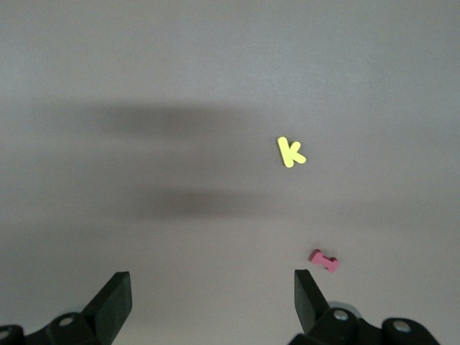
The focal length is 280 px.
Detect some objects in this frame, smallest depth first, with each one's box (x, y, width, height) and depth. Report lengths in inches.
- yellow letter K: [277, 137, 30, 30]; 11.3 in
- pink bone-shaped toy: [310, 249, 29, 23]; 12.6 in

